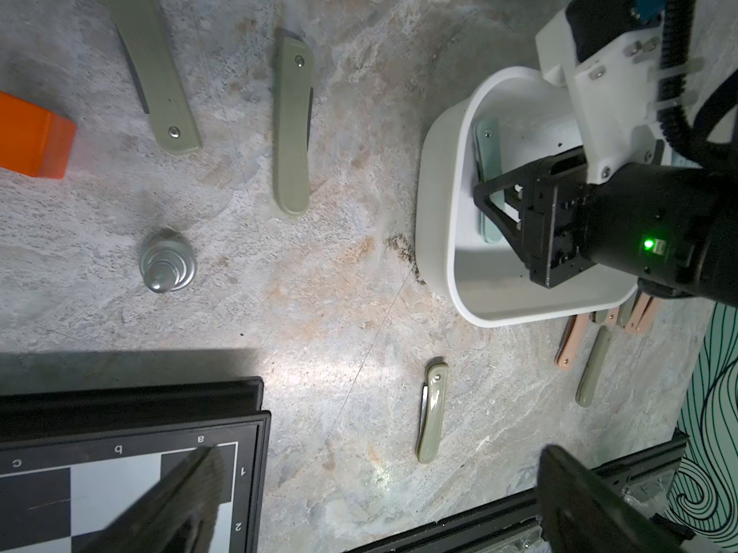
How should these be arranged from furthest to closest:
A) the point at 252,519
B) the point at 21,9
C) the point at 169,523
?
1. the point at 252,519
2. the point at 21,9
3. the point at 169,523

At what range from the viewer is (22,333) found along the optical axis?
0.179 metres

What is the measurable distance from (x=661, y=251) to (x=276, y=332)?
23.7 centimetres

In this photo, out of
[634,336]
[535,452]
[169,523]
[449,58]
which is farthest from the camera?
[634,336]

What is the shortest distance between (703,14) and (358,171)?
18.08 inches

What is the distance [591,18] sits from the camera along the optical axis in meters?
0.169

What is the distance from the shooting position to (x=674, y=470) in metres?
0.604

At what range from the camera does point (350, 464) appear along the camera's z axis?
0.951ft

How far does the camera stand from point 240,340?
228mm

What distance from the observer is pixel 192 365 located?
21.8cm

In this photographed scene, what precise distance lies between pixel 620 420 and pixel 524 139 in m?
0.447

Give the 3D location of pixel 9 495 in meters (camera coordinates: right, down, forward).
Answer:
(-0.174, 0.099, 0.158)

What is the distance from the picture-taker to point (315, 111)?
219mm

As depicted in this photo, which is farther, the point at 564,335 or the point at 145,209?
the point at 564,335

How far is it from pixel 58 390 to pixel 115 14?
0.639 ft

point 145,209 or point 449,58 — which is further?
point 449,58

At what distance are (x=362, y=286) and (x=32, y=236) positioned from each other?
0.194 m

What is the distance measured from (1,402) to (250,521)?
6.04 inches

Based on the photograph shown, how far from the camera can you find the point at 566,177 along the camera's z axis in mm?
186

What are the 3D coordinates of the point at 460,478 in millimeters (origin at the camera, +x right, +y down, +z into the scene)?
(102, 211, 357)

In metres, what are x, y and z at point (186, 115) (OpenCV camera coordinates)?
(-0.101, -0.084, 0.182)

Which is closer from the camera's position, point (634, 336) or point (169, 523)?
point (169, 523)

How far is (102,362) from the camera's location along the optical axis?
197mm
